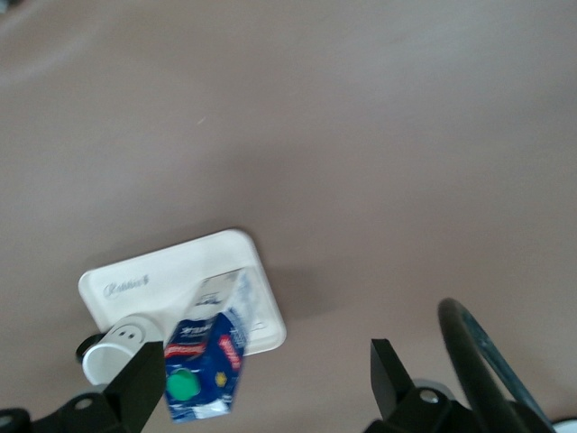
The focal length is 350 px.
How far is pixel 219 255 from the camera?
54.9 centimetres

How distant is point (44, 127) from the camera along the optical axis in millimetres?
510

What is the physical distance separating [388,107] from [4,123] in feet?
1.829

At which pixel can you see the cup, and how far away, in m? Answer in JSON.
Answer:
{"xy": [117, 351], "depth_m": 0.561}

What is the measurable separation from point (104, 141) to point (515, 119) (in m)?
0.575

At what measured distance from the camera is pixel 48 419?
4.09 inches

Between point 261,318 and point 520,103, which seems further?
point 261,318

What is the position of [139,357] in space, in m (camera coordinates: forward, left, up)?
(0.130, 0.057, -0.053)

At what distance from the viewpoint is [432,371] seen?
589 mm

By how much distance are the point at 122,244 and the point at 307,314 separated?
1.054 feet

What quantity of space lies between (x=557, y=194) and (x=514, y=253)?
99mm

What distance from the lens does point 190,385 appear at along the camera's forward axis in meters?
0.371

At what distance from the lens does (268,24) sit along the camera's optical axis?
44.5cm

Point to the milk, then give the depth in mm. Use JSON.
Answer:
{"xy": [206, 370], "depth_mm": 372}

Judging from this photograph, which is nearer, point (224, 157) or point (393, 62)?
point (393, 62)

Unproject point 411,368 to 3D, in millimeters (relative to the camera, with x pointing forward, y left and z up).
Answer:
(591, -206, -256)

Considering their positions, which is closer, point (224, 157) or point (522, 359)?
point (224, 157)

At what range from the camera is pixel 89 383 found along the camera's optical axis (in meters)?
0.660

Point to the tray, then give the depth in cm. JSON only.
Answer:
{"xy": [180, 274], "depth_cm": 56.6}

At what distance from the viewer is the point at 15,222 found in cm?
56.3
